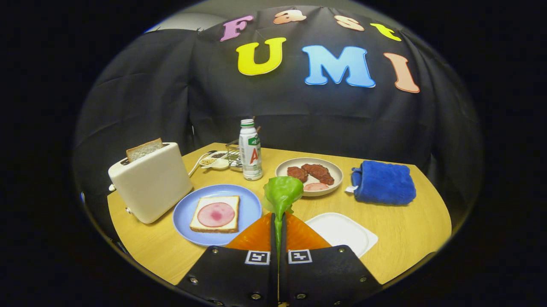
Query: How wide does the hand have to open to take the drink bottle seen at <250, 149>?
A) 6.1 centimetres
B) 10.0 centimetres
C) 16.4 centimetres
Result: A
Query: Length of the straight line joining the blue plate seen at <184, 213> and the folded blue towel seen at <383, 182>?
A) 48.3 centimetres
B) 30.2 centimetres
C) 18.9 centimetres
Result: A
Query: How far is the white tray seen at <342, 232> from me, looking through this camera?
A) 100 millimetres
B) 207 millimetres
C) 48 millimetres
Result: B
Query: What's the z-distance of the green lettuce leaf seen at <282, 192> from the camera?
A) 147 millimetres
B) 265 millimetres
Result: A
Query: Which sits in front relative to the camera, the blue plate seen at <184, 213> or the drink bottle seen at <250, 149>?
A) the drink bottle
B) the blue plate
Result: B
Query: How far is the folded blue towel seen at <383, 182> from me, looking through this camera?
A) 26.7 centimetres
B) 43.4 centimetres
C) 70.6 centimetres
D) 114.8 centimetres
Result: A
